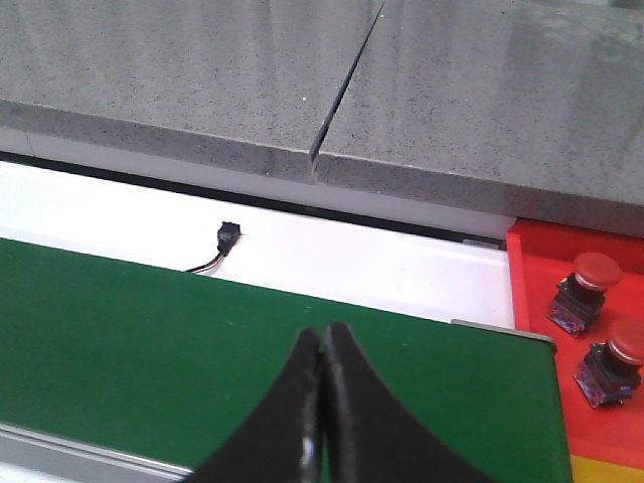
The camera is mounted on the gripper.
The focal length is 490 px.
Input: Tell me the along-axis distance from the gripper's tips to the red button at (x=598, y=269). Measure in inches. Answer in JSON.
Output: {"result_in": 11.5}
Input: What is the depth value of the small black plug, in inches? Answer in JSON.
Output: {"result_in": 20.9}
Input: is the small black plug left of the jaws
Answer in JSON.
Output: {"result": true}
